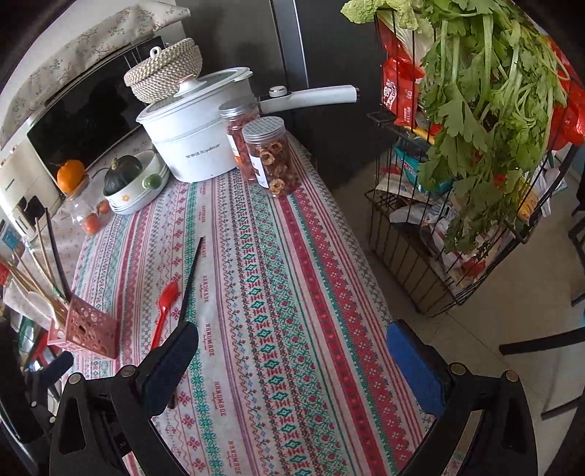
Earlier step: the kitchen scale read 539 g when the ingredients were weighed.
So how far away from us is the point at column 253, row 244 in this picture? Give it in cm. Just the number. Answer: 30.3
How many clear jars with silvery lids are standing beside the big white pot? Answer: Two
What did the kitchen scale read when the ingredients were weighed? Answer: 539 g
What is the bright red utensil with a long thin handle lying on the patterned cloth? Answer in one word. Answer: Spoon
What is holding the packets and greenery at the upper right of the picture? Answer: A black wire basket
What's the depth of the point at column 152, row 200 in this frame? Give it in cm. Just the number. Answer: 40.5
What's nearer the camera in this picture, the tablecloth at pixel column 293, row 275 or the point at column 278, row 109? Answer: tablecloth at pixel column 293, row 275
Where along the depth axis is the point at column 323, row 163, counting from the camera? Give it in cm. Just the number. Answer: 61.4
